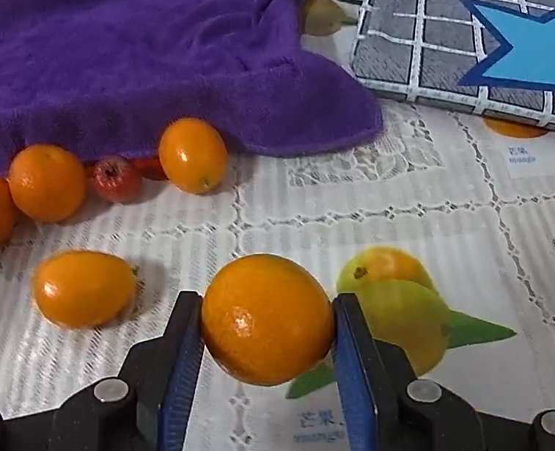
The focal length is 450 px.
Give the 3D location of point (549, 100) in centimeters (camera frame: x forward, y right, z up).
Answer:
(21.1, 15.1, 6.6)

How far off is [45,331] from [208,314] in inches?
4.32

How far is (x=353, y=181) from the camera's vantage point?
21.3cm

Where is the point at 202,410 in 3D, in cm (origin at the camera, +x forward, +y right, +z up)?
(15.2, -2.6, -6.7)

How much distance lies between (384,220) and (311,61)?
0.084m

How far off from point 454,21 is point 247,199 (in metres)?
0.188

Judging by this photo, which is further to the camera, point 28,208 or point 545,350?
point 28,208

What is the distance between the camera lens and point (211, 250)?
0.641 ft

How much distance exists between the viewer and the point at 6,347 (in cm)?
16.8

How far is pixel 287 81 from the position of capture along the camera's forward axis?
20.7cm

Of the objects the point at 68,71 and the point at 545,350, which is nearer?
the point at 545,350

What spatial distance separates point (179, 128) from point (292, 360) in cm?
13.7

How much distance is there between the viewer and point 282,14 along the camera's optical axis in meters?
0.250

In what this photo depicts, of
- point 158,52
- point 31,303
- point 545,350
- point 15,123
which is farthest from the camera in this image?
point 158,52

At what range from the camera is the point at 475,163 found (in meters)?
0.214

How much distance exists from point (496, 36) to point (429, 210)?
14.7 centimetres

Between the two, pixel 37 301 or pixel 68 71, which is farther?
pixel 68 71

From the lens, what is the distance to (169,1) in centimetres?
33.1

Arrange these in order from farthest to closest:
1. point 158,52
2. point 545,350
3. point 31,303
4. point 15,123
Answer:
1. point 158,52
2. point 15,123
3. point 31,303
4. point 545,350

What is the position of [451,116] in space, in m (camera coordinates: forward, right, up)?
(0.237, 0.099, 0.060)

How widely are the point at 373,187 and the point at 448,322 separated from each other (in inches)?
2.93

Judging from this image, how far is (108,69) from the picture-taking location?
27.7cm

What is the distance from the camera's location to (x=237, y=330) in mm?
101
